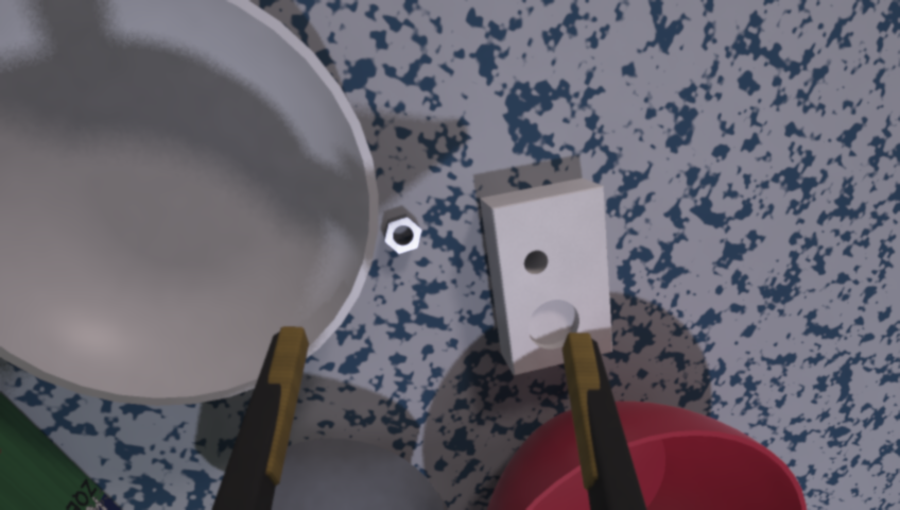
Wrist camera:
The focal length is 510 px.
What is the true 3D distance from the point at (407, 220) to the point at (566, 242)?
about 2.4 inches
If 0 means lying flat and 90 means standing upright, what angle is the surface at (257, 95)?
about 32°
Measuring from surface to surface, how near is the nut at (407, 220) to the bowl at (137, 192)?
about 0.7 inches
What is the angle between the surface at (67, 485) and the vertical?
about 0°
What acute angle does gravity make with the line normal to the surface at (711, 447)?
about 60°
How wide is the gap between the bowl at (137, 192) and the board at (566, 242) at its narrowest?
about 1.7 inches
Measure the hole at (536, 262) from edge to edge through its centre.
about 0.4 inches
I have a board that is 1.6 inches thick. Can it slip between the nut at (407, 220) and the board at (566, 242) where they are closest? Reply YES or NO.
NO
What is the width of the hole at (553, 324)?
about 0.9 inches
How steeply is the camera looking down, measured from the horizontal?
about 70°
